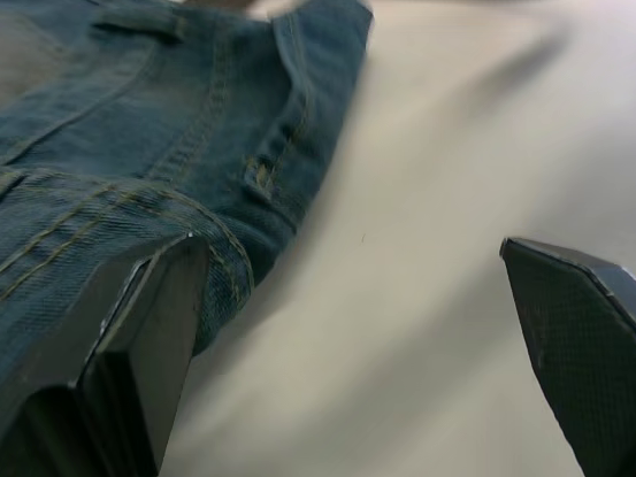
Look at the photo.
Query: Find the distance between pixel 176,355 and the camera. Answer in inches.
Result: 3.1
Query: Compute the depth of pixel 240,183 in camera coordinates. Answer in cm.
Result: 15.8
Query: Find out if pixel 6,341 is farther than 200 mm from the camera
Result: no
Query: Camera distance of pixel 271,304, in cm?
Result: 16.5
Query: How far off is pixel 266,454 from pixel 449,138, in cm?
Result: 15.6
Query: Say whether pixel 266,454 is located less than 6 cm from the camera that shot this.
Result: no
